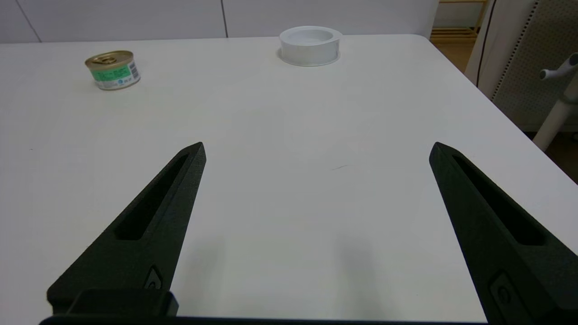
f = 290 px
1. Looking at this photo, is point x=130, y=25 or point x=265, y=172 farther from where the picture was taken?
point x=130, y=25
2. Distance of point x=230, y=252 from the lens in inches? Number only.
8.8
3. Is the gap between the camera and point x=28, y=269 smaller than 20 in?
yes
4. Checking: how far is point x=230, y=252 from point x=265, y=172 in inches? Number only.
3.7
5. Work out how far point x=391, y=189 is from the camera's viewpoint. (Unit: inches) Number only.
10.7
6. What's the range from the camera to point x=53, y=224 in inches? Number only.
9.6
